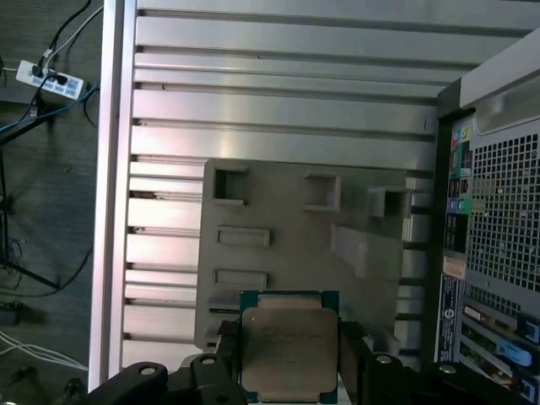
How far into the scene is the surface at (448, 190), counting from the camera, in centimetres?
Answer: 34.4 cm.
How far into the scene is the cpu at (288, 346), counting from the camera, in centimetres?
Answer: 14.2 cm.
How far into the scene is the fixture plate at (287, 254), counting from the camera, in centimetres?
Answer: 35.8 cm.
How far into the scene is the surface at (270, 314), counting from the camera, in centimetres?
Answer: 14.2 cm.
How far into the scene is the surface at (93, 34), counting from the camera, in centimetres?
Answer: 115.7 cm.
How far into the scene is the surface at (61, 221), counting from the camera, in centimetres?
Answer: 116.7 cm.
